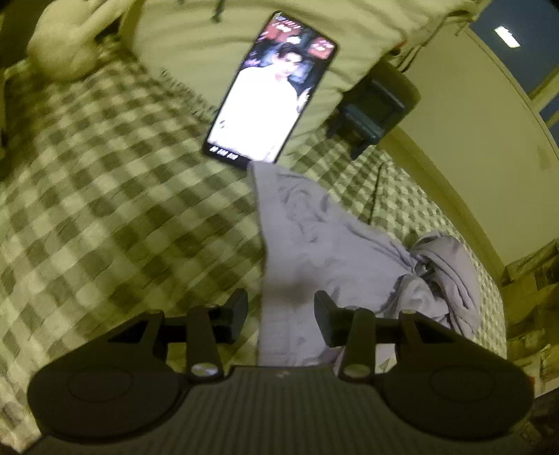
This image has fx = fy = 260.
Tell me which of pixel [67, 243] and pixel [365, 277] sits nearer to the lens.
pixel [67, 243]
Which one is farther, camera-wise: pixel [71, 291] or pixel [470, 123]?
pixel [470, 123]
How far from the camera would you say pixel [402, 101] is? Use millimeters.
about 317 millimeters
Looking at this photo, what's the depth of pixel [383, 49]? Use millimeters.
about 216 millimeters
